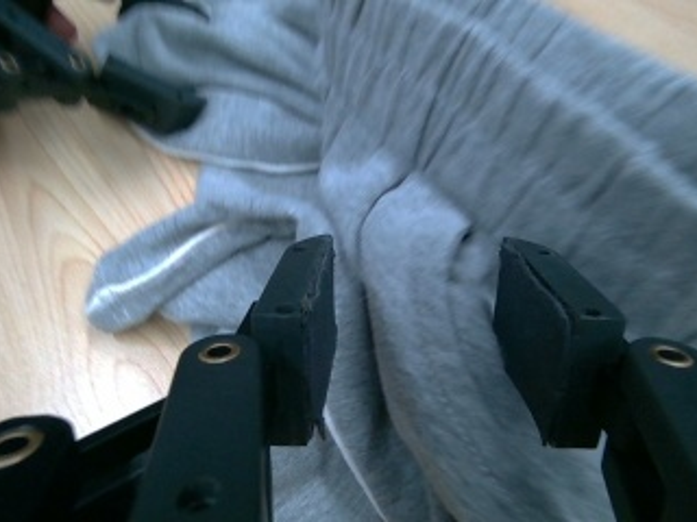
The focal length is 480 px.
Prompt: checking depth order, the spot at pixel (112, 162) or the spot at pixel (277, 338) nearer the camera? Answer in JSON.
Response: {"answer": "spot at pixel (277, 338)"}

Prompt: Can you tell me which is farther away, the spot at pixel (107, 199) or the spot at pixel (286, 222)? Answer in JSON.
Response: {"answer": "spot at pixel (107, 199)"}

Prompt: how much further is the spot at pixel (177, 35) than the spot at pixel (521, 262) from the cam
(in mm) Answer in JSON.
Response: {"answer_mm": 117}

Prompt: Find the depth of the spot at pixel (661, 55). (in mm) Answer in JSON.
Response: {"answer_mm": 246}

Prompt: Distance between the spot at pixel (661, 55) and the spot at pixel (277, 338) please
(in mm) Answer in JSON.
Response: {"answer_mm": 279}

